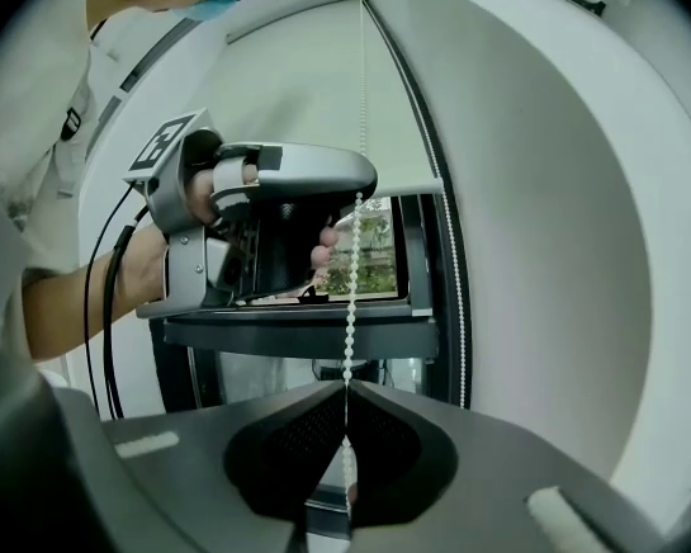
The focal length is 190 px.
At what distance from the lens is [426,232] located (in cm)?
31.7

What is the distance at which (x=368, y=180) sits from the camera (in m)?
0.114

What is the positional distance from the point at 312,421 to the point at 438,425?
2.01 inches

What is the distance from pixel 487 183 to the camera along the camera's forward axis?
0.161 metres

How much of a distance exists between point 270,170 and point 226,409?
0.120 m

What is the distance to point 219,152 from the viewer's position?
0.326 feet

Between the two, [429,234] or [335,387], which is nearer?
[335,387]

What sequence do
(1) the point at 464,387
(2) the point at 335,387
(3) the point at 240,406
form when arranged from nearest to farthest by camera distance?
1. (3) the point at 240,406
2. (2) the point at 335,387
3. (1) the point at 464,387

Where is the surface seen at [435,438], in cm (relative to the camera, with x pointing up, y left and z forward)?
(-5.3, -3.0, 4.7)

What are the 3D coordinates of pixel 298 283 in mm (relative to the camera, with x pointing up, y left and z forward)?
(-5, 37, 146)

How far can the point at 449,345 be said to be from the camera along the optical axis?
23.4cm

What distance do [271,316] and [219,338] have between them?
0.493 ft

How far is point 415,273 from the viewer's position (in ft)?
0.968

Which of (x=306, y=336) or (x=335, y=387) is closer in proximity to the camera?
(x=335, y=387)

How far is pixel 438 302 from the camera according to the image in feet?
0.927

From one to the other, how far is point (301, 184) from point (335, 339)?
26.5cm

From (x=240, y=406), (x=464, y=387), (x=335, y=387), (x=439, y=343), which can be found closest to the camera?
(x=240, y=406)

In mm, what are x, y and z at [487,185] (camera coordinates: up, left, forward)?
(96, -145, 162)

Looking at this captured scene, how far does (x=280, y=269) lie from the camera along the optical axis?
0.145m

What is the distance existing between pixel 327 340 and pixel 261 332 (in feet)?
0.439

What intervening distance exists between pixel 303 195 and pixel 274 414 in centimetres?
11.4

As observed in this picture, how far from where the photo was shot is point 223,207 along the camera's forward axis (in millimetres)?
110

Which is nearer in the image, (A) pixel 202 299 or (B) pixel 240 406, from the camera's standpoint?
(B) pixel 240 406
